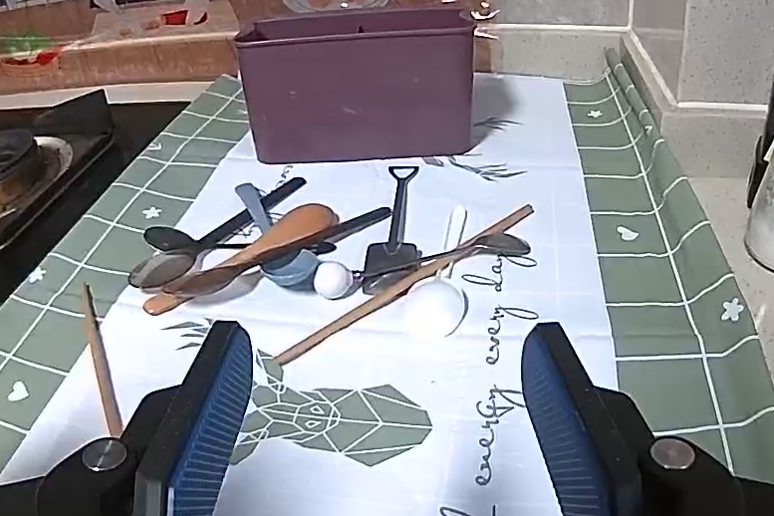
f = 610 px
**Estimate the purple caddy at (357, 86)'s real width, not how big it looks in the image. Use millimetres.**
Best guess: 179 mm.

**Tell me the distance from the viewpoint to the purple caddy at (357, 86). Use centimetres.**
47.0 cm.

